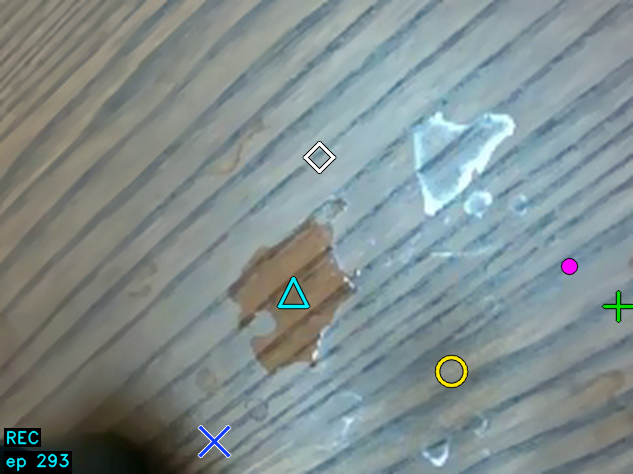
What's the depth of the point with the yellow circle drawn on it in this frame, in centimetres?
Around 21.1 centimetres
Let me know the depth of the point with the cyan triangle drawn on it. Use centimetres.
Around 22.3 centimetres
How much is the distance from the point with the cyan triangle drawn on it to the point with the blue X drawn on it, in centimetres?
Around 4.7 centimetres
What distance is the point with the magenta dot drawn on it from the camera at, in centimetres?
Around 20.3 centimetres
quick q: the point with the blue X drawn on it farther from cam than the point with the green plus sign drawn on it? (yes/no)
Yes
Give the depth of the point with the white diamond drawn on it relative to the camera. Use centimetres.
Around 22.1 centimetres
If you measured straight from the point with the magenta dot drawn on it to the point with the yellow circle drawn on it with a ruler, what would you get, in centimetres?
Around 3.7 centimetres
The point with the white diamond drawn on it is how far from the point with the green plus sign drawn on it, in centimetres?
Around 7.9 centimetres
